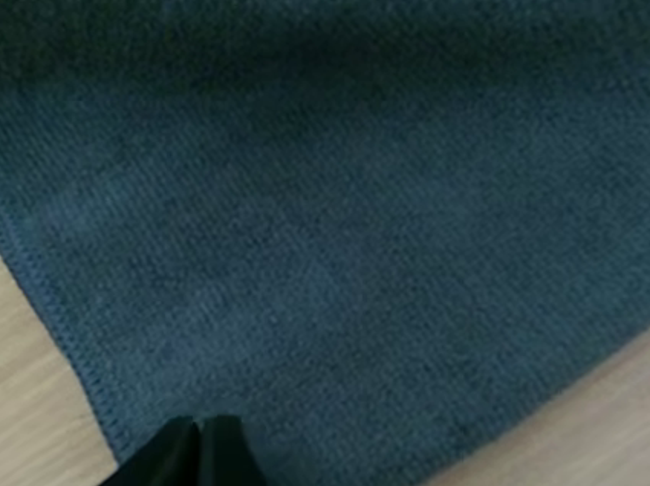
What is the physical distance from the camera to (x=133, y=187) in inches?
5.19

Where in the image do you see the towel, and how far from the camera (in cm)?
(312,184), 13.2 cm

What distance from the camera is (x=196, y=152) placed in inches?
5.22

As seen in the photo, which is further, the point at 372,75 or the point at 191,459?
the point at 372,75

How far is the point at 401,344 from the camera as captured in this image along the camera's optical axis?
0.415 ft

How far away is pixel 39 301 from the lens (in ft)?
0.444

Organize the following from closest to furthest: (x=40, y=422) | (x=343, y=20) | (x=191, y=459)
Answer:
(x=191, y=459) → (x=343, y=20) → (x=40, y=422)

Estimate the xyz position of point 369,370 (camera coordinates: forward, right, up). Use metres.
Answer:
(0.125, 0.009, -0.027)

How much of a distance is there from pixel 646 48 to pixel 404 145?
0.051m

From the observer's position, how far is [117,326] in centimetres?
12.8

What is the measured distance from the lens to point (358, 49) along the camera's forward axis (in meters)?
0.124

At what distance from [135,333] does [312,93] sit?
0.065m

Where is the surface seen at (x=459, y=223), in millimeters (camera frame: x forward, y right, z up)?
(131, 29, 4)

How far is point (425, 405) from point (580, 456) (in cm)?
4.8

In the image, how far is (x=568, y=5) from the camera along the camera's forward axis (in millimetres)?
121

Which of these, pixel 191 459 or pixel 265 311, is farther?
pixel 265 311

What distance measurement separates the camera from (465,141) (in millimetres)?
132
